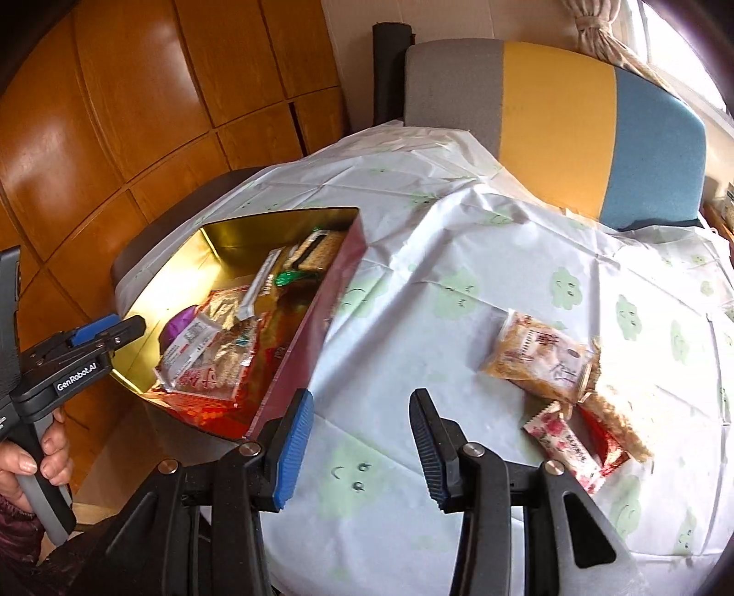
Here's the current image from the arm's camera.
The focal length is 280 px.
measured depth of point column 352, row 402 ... 21 cm.
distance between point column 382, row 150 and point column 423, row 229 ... 41 cm.
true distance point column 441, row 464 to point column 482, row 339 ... 18 cm.
